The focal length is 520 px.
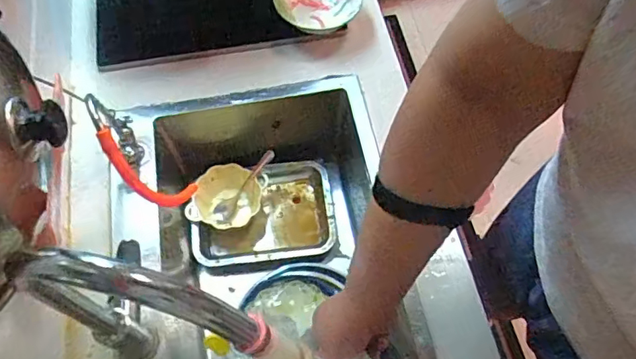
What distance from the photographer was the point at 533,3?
0.316 metres

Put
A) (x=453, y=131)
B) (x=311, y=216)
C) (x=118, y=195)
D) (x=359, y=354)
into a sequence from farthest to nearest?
(x=311, y=216)
(x=118, y=195)
(x=359, y=354)
(x=453, y=131)

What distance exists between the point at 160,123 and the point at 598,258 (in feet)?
2.181

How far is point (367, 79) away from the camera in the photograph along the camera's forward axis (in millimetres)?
875

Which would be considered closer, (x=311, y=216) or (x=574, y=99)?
(x=574, y=99)

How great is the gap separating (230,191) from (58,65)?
1.205 feet

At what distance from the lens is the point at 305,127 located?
3.101 feet

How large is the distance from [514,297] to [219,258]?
0.482 meters

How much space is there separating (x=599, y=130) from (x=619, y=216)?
0.199ft

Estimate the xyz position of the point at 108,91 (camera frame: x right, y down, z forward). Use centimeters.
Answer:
(-34.6, -14.4, 85.4)

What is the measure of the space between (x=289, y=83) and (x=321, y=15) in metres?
0.140

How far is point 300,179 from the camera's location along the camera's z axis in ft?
3.268

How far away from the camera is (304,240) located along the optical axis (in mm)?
931

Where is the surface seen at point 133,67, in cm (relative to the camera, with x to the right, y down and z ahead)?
(-31.2, -18.8, 87.4)

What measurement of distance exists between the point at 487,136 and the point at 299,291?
1.646ft

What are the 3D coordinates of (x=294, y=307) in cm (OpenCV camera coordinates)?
(-3.8, 20.8, 84.3)

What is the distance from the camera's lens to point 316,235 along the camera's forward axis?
93.3 cm

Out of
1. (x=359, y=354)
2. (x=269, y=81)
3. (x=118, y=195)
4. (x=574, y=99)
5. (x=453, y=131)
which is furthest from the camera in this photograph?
(x=269, y=81)

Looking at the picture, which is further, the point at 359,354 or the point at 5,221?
the point at 359,354

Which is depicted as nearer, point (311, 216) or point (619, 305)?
point (619, 305)

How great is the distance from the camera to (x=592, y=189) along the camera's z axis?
1.241 ft

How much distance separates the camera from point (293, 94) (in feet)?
2.818

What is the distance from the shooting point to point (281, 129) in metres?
0.938
